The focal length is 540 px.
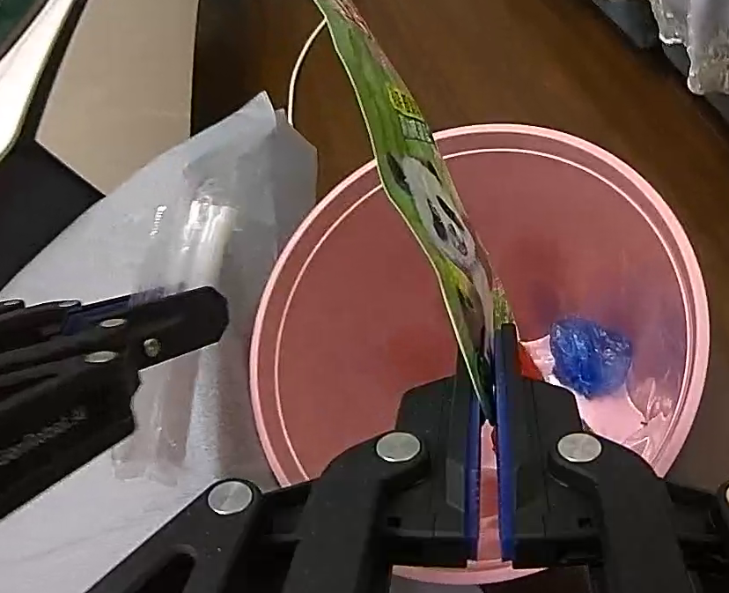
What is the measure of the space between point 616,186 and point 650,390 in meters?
0.219

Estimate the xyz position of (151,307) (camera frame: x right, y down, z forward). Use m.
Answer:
(-0.064, 0.005, 0.153)

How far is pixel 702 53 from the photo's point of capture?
0.331m

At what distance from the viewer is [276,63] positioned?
0.914 m

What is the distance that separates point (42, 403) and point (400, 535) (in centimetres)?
7.0

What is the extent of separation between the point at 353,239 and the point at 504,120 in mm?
378

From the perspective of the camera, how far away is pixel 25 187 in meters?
0.380

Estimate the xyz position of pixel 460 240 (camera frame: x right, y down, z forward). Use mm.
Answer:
(20, -12, 112)

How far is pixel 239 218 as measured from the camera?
37.6 cm

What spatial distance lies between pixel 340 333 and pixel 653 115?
0.442 meters

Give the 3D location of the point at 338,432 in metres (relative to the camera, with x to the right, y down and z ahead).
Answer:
(-0.019, 0.088, 0.347)

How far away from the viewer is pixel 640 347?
37.7 cm

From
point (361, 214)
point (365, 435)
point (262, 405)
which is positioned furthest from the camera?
point (365, 435)

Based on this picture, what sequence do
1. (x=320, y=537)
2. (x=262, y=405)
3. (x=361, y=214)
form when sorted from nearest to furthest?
1. (x=320, y=537)
2. (x=262, y=405)
3. (x=361, y=214)

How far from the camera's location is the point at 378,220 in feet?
1.144

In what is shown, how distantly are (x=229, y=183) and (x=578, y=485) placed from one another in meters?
0.353

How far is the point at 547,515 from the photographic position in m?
0.070

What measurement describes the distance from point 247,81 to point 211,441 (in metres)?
0.822

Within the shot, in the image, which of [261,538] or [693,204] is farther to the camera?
[693,204]

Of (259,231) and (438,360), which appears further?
(438,360)

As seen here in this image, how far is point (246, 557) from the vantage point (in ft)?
0.222

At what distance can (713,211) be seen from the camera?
460 mm

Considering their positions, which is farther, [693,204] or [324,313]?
[693,204]
